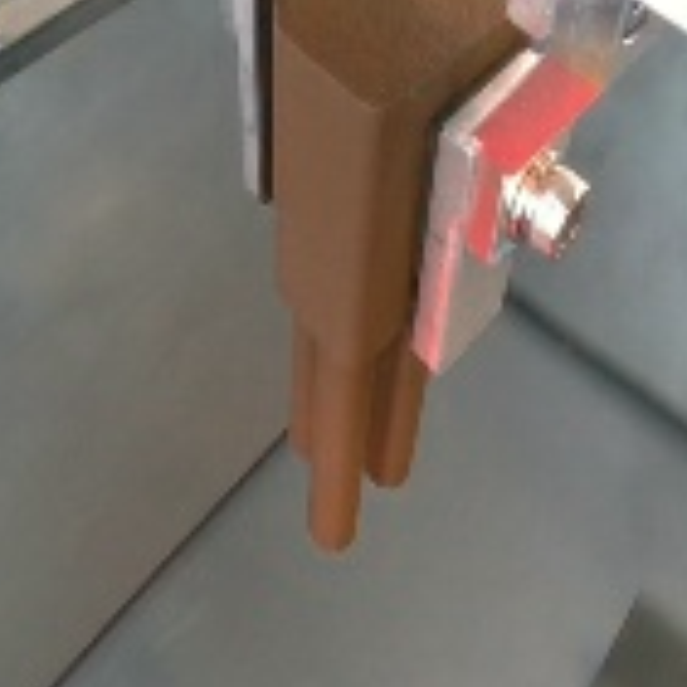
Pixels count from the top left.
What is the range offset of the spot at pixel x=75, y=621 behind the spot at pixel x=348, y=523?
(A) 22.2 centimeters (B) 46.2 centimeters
(A)
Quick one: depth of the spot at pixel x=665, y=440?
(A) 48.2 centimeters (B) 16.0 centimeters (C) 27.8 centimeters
(A)
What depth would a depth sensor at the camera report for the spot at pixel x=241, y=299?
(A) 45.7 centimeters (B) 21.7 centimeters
(A)
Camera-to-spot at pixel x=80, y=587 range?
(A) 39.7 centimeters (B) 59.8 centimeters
(A)
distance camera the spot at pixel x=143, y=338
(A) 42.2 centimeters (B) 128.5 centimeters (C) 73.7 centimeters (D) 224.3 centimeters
(A)
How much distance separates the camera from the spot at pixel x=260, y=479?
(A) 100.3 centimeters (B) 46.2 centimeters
(B)
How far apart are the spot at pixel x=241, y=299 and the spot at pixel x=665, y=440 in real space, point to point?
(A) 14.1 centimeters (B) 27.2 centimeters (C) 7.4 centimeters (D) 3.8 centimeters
(B)
